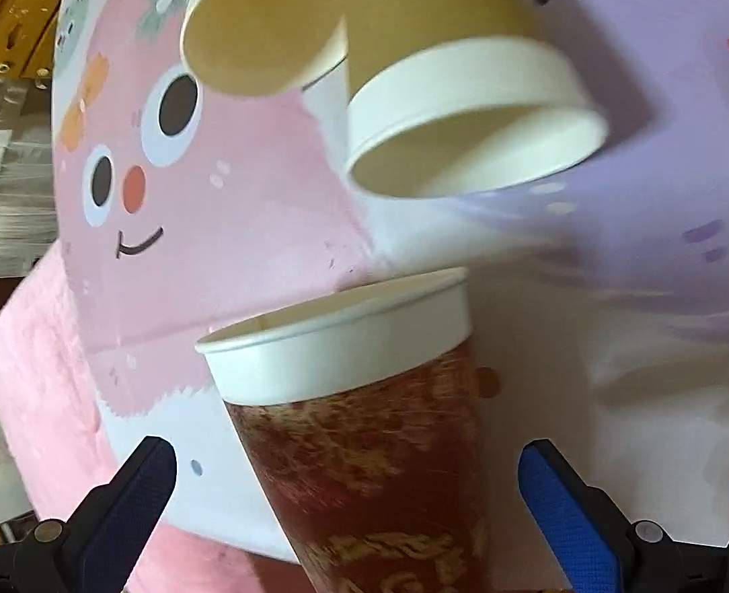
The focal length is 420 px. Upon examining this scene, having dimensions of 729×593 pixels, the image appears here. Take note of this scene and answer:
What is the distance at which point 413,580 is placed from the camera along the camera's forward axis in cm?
9.7

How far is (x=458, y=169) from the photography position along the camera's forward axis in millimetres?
147

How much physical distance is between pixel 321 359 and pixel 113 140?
1.003 ft

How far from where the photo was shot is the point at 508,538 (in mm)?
164

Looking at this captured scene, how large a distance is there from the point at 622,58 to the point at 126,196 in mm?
320

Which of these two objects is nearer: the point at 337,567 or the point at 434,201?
the point at 337,567

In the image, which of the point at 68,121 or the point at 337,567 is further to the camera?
the point at 68,121

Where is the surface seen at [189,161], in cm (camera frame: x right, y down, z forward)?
(-10.7, -8.5, 23.0)

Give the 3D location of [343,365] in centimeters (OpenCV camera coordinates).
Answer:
(-0.5, 1.5, 8.9)

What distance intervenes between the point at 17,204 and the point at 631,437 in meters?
1.988

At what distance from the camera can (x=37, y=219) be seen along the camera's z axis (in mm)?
1450

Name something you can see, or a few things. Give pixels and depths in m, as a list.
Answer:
- brown cup (458, 69): 0.086 m
- checked cup (256, 22): 0.138 m

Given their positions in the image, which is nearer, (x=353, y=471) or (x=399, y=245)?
(x=353, y=471)

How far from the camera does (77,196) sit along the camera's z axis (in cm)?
31.9

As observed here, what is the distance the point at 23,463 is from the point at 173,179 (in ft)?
6.572

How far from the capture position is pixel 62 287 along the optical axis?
2.150 ft

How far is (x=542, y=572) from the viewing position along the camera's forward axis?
0.156 m

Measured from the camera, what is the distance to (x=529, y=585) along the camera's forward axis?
0.160 metres
